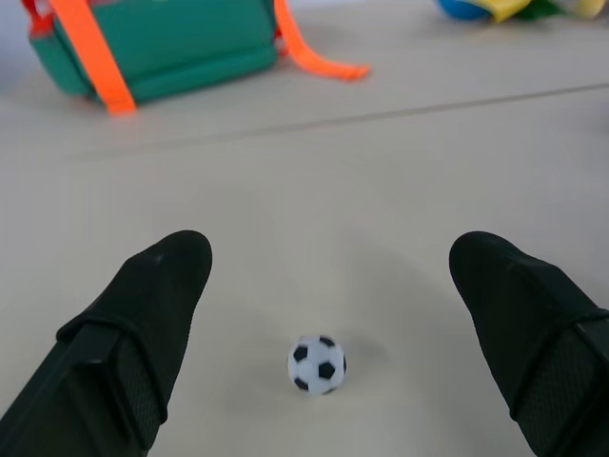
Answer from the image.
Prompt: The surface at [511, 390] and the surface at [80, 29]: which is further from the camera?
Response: surface at [80, 29]

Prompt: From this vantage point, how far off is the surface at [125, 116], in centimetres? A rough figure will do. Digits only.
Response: 37

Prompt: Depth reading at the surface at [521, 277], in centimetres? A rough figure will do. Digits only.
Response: 7

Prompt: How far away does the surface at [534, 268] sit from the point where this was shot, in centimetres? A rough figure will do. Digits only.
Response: 7

